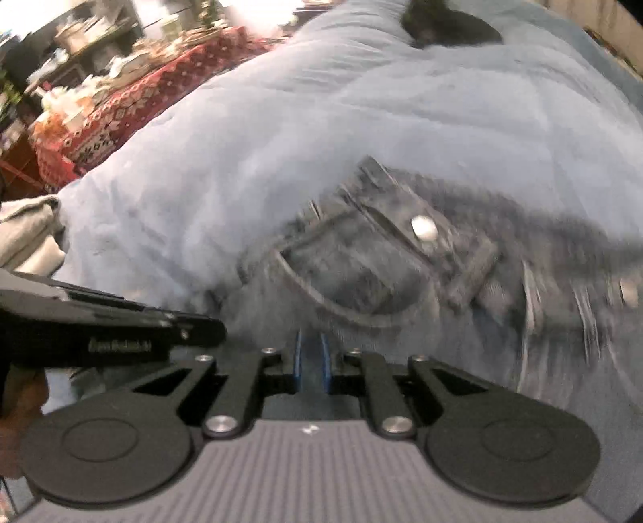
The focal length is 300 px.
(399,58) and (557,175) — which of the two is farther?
(399,58)

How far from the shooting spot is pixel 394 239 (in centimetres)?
19.2

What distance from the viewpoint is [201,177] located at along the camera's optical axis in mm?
274

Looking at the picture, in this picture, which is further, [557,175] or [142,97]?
[142,97]

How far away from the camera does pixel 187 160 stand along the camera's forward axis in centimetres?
29.7

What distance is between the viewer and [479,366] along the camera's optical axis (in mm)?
133

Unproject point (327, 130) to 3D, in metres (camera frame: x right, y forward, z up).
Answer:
(0.019, 0.293, 0.146)

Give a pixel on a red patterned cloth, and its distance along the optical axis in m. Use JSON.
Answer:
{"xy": [120, 108], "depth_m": 0.778}

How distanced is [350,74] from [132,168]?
0.345 meters

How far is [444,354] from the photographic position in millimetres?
142

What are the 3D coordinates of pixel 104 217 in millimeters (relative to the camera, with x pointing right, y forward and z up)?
(-222, 263, 54)

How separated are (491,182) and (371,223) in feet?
0.368

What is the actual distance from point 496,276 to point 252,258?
0.162 m

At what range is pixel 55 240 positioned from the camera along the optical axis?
0.891ft

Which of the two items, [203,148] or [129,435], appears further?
[203,148]

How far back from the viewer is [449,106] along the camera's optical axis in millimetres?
294

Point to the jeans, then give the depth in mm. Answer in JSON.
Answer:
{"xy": [382, 274], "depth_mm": 178}

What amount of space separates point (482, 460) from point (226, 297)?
0.173m

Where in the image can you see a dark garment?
(446, 24)

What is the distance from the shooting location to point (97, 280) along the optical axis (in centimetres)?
21.0
